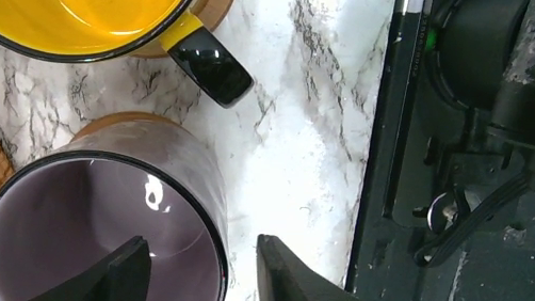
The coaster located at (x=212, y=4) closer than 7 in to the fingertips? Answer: yes
